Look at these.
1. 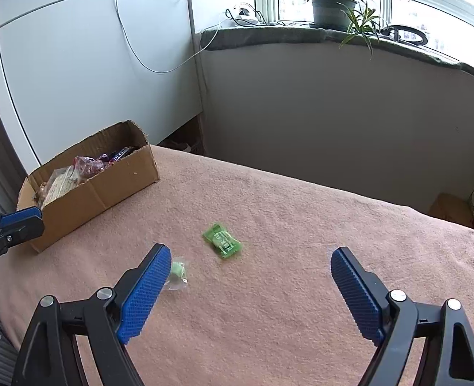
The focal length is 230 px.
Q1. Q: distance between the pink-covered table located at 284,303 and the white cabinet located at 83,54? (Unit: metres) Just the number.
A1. 0.62

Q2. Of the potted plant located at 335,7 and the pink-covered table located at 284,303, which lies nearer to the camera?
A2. pink-covered table

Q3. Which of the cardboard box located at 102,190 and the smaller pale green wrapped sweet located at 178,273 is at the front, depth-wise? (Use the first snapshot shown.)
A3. smaller pale green wrapped sweet

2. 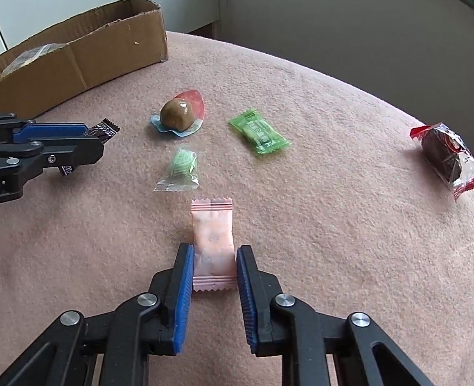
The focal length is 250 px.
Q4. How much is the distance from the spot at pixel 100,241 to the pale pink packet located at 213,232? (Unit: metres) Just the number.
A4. 0.07

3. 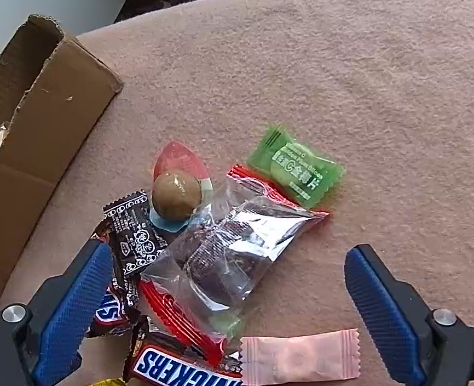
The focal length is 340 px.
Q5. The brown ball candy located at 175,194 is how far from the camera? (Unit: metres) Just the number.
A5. 0.17

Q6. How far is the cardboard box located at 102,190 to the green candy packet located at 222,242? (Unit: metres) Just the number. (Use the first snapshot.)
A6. 0.19

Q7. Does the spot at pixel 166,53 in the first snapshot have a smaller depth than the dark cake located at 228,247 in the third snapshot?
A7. no

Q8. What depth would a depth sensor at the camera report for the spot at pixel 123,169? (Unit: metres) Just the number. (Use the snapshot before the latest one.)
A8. 0.16

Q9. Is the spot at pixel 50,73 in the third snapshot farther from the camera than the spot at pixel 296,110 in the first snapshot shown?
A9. no

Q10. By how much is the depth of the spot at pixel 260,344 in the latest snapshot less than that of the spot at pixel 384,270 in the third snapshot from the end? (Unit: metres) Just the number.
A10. 0.06

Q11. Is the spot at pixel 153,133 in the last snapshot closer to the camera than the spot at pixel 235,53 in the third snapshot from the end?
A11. yes

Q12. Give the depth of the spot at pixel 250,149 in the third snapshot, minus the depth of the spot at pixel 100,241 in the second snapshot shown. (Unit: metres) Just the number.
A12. 0.04

